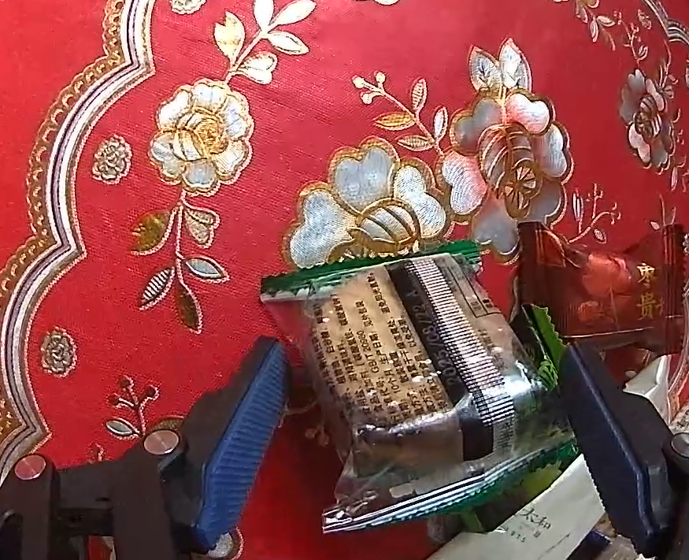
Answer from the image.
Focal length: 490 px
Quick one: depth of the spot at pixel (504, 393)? About 0.104 meters
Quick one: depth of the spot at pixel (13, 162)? About 0.105 meters
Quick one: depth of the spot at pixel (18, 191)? About 0.106 meters
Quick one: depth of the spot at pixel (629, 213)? About 0.178 meters
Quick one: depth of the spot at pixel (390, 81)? About 0.140 meters
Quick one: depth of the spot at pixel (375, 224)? About 0.140 meters
